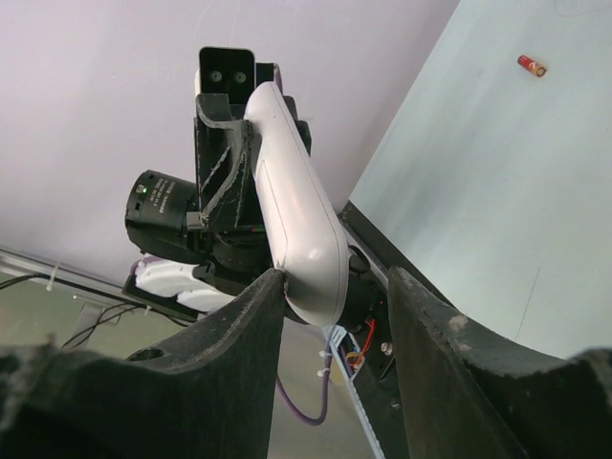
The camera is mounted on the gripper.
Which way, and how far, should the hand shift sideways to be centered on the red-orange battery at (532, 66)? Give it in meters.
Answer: right: 0.200 m
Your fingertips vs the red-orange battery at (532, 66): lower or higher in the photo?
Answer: lower
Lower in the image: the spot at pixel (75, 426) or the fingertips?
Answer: the spot at pixel (75, 426)
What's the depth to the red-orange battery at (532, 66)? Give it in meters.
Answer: about 0.418 m
